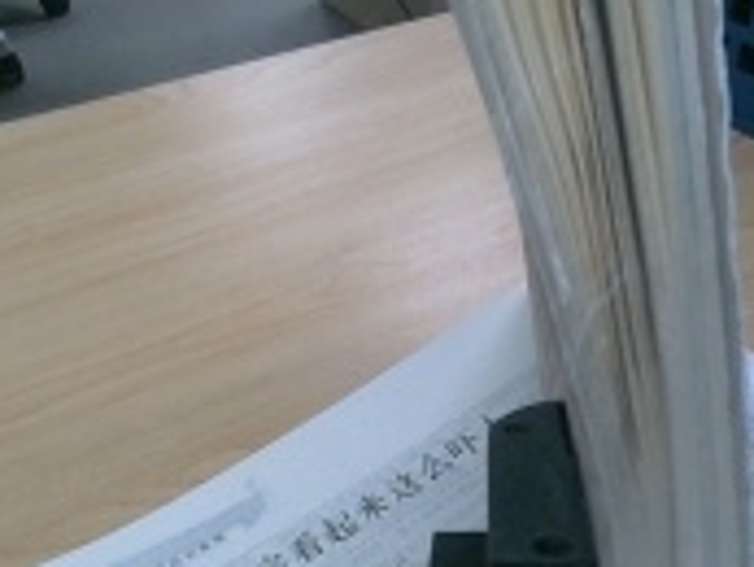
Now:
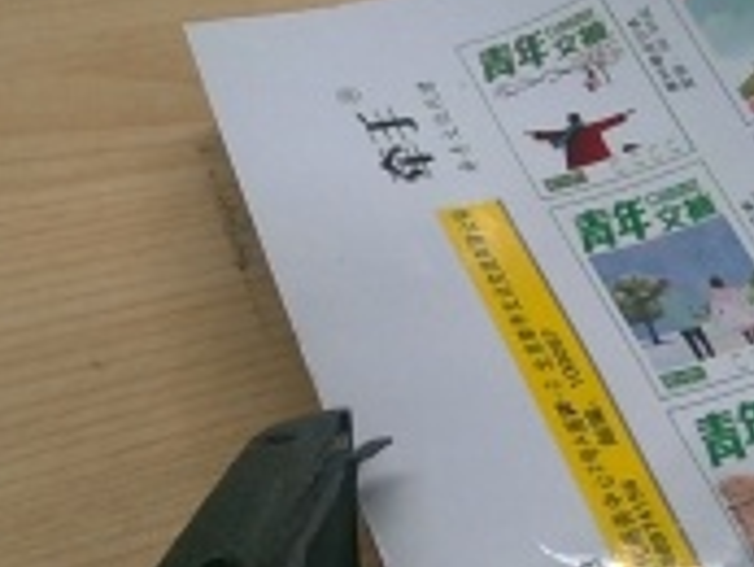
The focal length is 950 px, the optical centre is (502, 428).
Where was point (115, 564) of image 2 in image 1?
out of view
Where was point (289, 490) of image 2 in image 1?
on the gripper
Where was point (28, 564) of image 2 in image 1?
out of view
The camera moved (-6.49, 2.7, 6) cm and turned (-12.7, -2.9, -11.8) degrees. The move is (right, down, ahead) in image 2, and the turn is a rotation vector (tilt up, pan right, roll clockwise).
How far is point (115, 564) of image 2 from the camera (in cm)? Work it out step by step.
In image 1: out of view, so can't triangulate
Depth ≈ 11.9 cm
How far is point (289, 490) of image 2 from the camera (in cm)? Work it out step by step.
In image 1: it moves with the camera, so can't triangulate
Depth ≈ 8.1 cm
